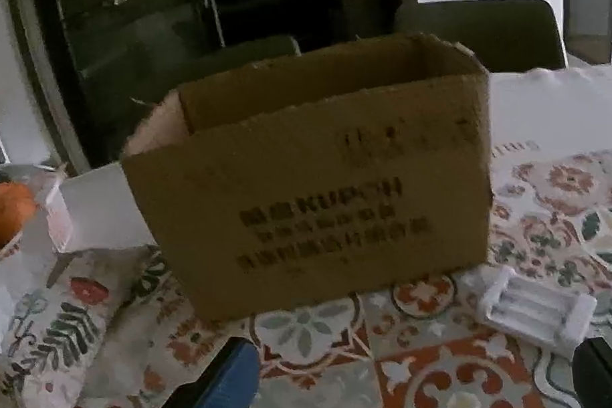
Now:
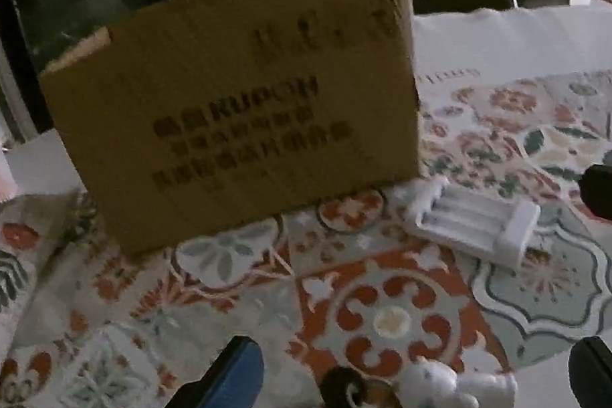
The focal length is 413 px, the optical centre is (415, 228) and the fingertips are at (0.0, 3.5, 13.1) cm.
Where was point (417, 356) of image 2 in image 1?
out of view
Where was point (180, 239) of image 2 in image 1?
[257, 311]
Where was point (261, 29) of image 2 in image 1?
[351, 134]
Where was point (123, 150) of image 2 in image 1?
[208, 233]
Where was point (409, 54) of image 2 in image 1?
[486, 158]
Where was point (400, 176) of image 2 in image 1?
[469, 264]
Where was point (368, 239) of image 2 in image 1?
[440, 325]
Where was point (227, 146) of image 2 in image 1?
[311, 236]
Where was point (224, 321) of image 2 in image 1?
[306, 397]
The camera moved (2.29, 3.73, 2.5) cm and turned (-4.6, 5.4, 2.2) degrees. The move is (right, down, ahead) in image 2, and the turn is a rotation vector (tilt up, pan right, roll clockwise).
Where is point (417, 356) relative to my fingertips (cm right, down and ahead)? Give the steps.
Same point in image 1: out of view, so can't triangulate
Depth by eye ≈ 19.6 cm
Right of the camera ≈ 0.1 cm
Down from the camera ≈ 6.3 cm
Offset = (right, down, depth) - fingertips = (0.1, 6.3, 19.6) - (0.0, 3.5, 13.1) = (0.1, 2.8, 6.5) cm
If I closed now, would that point be between the fingertips? no
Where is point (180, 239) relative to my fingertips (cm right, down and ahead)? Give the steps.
Same point in image 1: (257, 311)
Lens distortion: too large to triangulate
Depth by eye ≈ 25.7 cm
Right of the camera ≈ -16.6 cm
Down from the camera ≈ 0.8 cm
Offset = (right, down, depth) - fingertips = (-16.6, 0.8, 25.7) - (0.0, 3.5, 13.1) = (-16.6, -2.7, 12.6) cm
If I closed now, would that point be between the fingertips? no
